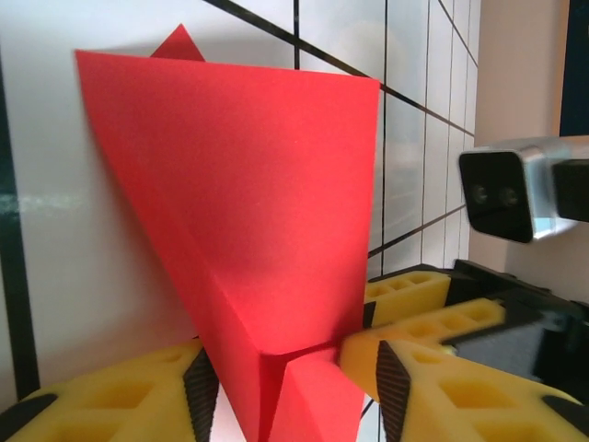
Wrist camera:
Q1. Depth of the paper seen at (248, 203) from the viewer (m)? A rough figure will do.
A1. 0.09m

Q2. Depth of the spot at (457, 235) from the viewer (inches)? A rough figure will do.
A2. 19in

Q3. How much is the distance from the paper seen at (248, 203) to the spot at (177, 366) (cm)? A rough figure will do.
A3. 4cm

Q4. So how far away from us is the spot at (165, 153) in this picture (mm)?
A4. 81mm

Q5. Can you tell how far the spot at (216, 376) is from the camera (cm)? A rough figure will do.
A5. 9cm

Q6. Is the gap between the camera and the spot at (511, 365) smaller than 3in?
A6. nope

